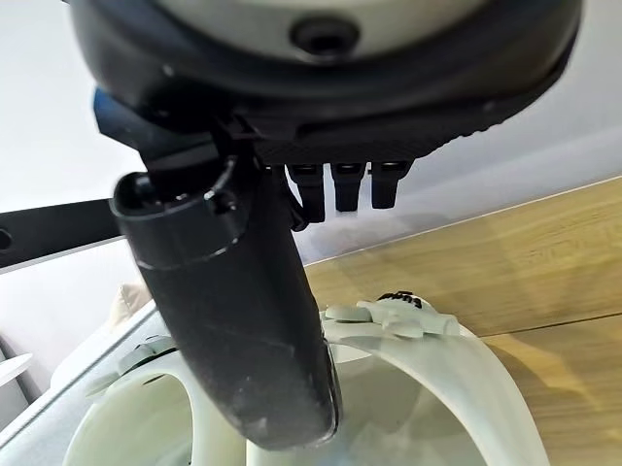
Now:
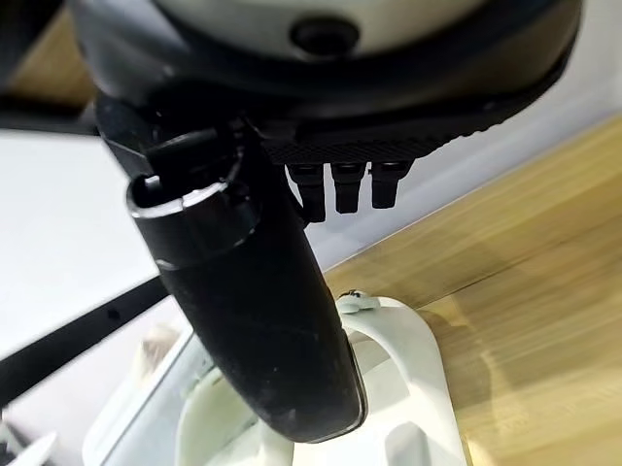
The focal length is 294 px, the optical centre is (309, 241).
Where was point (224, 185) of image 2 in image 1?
moved
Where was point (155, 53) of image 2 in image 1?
on the gripper
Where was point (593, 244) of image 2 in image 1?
out of view
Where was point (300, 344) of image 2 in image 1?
on the gripper
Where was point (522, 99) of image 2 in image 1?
on the gripper
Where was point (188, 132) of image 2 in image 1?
on the gripper
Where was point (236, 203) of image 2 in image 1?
on the gripper
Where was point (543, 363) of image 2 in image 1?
out of view
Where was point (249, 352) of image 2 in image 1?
on the gripper
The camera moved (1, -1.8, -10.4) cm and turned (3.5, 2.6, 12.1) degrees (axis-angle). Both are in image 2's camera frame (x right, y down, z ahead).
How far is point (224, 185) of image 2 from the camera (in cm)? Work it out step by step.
In image 1: it moved, so can't triangulate
Depth by eye ≈ 5.2 cm
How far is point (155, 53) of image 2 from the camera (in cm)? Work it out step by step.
In image 1: it moves with the camera, so can't triangulate
Depth by eye ≈ 4.5 cm
